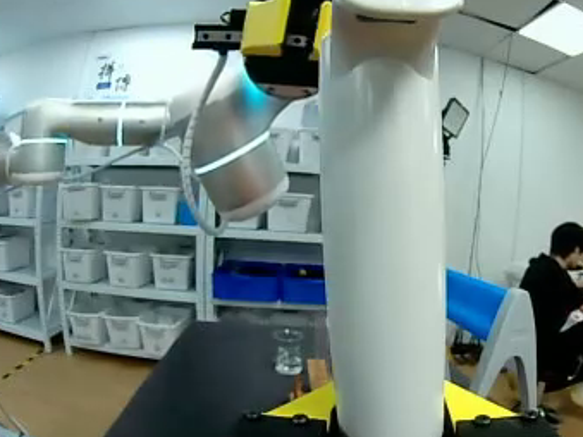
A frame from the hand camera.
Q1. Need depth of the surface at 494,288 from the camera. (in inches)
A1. 15.1in

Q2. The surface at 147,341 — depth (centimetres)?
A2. 221.1cm

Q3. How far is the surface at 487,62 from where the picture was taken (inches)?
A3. 105.9in

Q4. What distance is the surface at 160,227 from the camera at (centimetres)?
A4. 223.4cm

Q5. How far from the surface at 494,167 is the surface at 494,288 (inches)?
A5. 110.3in

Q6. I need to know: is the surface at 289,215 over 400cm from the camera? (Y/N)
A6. N

